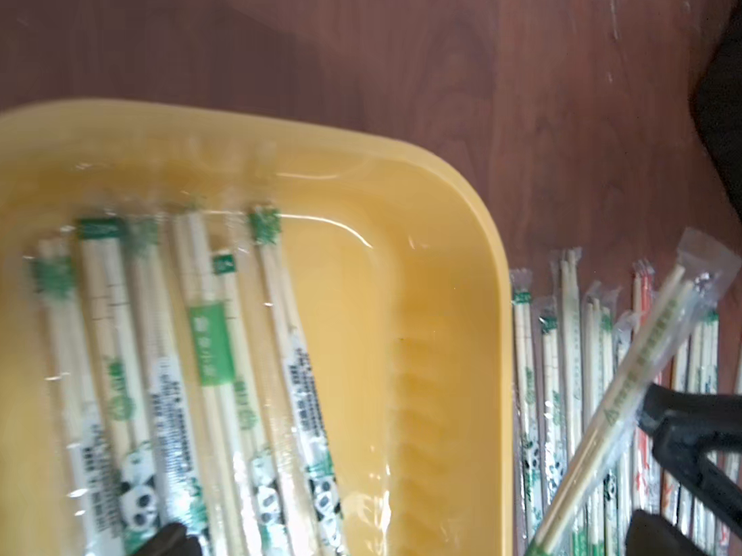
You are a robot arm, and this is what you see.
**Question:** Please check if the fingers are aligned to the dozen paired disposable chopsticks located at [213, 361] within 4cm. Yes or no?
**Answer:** No.

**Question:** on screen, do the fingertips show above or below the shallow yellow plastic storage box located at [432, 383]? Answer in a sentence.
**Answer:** In the frame, the fingertips are below the shallow yellow plastic storage box located at [432, 383].

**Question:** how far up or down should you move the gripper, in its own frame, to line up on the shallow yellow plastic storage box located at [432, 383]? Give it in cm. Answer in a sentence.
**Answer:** It's 4.0cm down.

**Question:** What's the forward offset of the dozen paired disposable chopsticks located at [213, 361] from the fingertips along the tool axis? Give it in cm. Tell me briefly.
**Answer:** Looks like 7.1cm.

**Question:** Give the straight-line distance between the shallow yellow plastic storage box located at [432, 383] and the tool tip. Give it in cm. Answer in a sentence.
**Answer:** I'd put it at 9.7cm.

